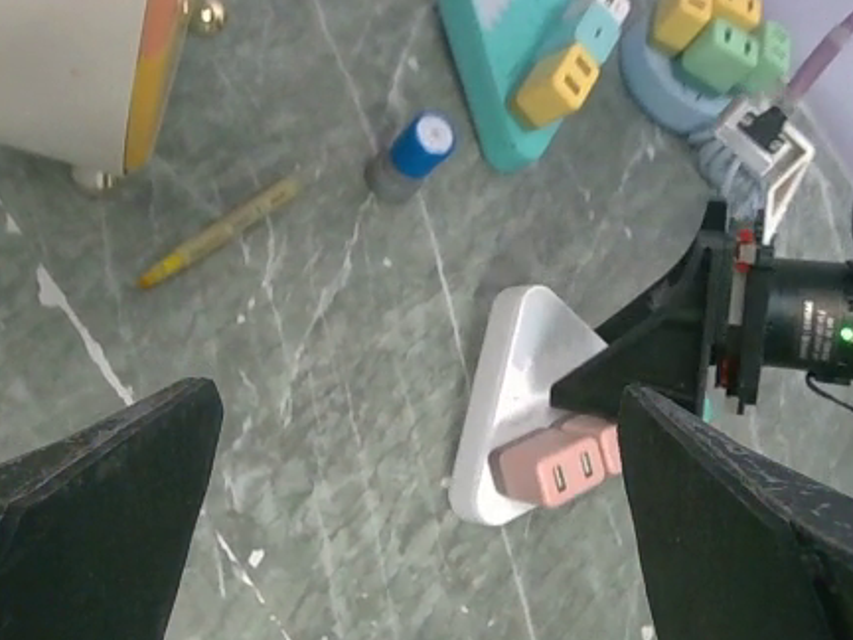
- If objects in the photo were listed from top to bottom, which of the white triangular socket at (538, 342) or the pink plug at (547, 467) would come earlier?
= the white triangular socket
- With the camera's rightward direction counted as positive, is the sideways correction the gripper needs to line up with the white triangular socket negative or positive?
= positive
